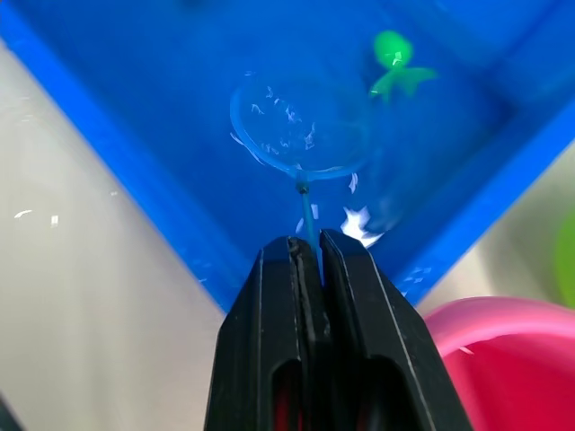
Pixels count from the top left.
1. Distance of the spot at (353,286) from the lens? Report lengths in millimetres. Number only.
66
2. Quick sanity check: the spot at (328,151) more than 100 mm out from the camera?
yep
3. Less than 80 mm between the lens and the spot at (287,149)?
nope
4. Estimate how far from the lens the spot at (292,162) is. Report lengths in millimetres. Number only.
170
5. Is the distance from the camera to the spot at (217,285) smaller than the distance from the camera to the spot at (361,82)?
yep
6. Camera distance of the spot at (101,144)? Report lengths in millimetres. Number only.
113
